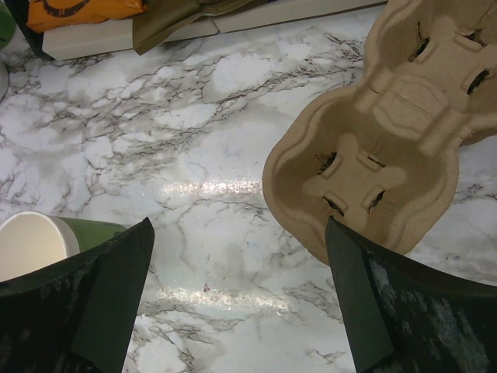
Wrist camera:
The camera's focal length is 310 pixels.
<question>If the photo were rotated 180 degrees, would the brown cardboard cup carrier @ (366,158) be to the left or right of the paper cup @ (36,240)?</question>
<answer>left</answer>
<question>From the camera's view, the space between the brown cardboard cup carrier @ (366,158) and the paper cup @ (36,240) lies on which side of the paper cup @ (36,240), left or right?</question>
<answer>right</answer>
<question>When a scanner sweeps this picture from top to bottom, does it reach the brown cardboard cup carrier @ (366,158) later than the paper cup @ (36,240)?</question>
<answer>no</answer>
